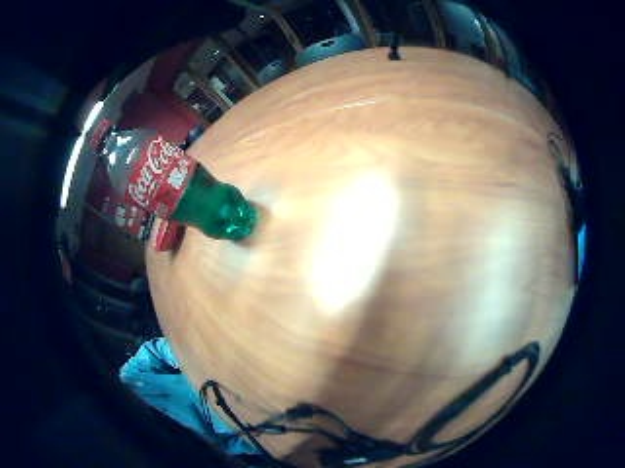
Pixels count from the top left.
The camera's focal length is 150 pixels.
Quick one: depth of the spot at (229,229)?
0.138 m.
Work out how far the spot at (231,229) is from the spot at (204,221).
0.029 m.
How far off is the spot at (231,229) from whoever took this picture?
0.139 m.
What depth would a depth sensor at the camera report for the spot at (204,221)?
0.119 m.
